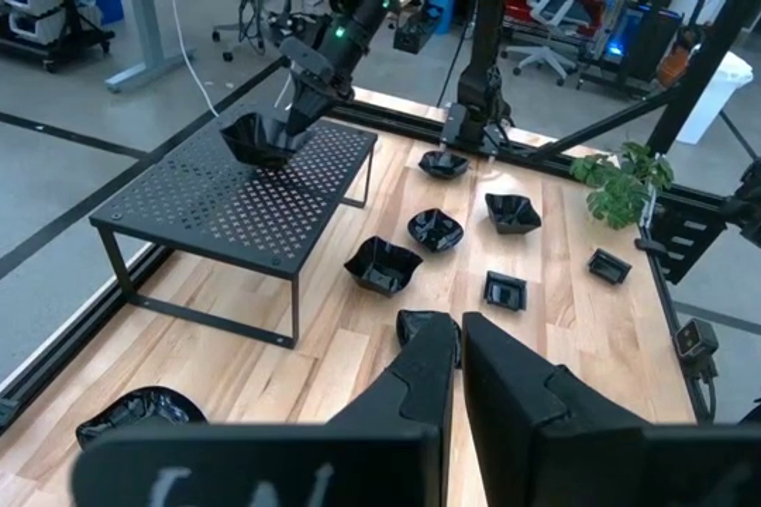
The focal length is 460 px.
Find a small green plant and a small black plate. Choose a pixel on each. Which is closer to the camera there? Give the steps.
Small green plant: pixel (622, 183), depth ≈ 80.9 cm
Small black plate: pixel (434, 230), depth ≈ 70.9 cm
Compare the depths: 70.9 < 80.9
Closer to the camera: small black plate
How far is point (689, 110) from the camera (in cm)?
82.7
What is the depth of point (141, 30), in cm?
251.7
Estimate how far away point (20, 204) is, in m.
1.75
